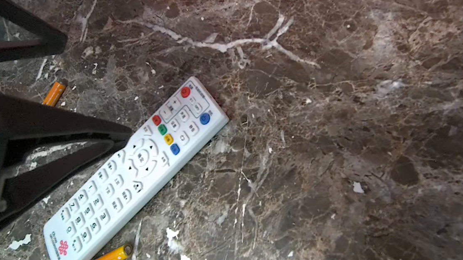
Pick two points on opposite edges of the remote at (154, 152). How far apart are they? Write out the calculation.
Physical span ≈ 18.4 cm
Opposite edges: (50, 258), (211, 96)
Apparent span = √((211 − 50)² + (258 − 96)²) = 228 px
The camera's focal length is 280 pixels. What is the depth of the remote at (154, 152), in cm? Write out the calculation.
Depth = focal length × physical span / apparent span = 280 × 18.4 / 228 = 22.6 cm
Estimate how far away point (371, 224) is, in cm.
17.8
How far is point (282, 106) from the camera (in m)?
0.22
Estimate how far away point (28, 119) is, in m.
0.11
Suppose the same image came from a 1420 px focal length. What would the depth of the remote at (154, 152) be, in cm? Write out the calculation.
Depth = focal length × physical span / apparent span = 1420 × 18.4 / 228 = 114.6 cm
